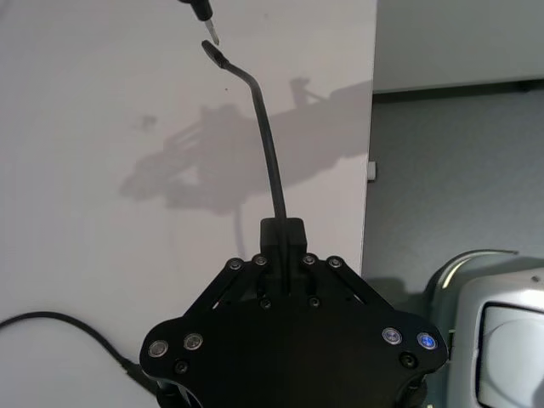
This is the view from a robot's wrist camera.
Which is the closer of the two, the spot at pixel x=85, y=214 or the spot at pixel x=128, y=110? the spot at pixel x=85, y=214
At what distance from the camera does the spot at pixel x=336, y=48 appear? 38.2 cm
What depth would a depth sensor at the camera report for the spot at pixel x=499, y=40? 79.5 cm
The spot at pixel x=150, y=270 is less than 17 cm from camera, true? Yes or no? no
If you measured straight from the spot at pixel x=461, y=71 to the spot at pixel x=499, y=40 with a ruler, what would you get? 12.4 cm
